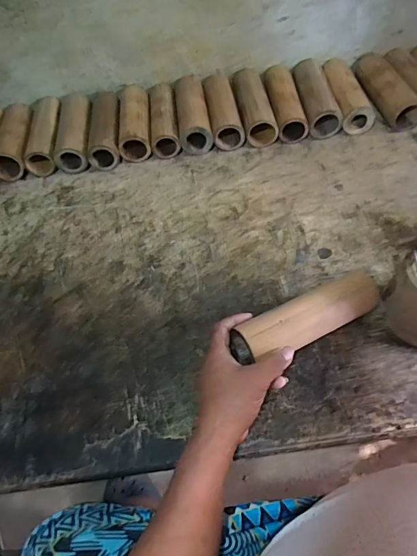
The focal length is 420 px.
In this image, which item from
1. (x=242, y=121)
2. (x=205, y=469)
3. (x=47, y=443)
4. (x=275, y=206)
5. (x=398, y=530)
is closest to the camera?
(x=398, y=530)

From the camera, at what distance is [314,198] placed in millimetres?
672

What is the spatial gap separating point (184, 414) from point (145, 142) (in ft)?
1.526

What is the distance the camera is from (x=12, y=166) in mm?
732

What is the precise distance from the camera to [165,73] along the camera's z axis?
2.654 ft

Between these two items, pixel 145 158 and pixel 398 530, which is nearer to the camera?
pixel 398 530

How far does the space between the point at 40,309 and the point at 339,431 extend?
0.423 m

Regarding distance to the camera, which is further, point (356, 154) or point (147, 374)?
point (356, 154)

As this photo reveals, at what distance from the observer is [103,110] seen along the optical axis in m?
0.785

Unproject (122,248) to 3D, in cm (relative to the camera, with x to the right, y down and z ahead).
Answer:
(-13.2, -4.5, 64.4)

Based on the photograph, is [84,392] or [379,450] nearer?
[84,392]

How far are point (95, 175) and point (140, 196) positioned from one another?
0.103 m

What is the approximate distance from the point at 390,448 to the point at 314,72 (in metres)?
0.799

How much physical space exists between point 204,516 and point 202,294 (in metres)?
0.284

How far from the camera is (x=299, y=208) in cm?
66.1

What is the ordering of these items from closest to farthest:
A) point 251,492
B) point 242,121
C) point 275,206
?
point 275,206
point 242,121
point 251,492

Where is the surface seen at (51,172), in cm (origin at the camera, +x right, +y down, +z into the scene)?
(-28.0, -18.9, 75.3)

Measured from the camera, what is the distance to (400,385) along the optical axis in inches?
19.22

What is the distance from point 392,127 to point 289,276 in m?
0.381

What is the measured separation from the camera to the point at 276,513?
0.468 m

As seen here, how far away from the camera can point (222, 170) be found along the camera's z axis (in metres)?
0.731

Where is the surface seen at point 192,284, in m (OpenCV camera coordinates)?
(-0.023, 0.009, 0.598)

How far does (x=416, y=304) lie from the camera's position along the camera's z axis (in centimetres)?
46.4
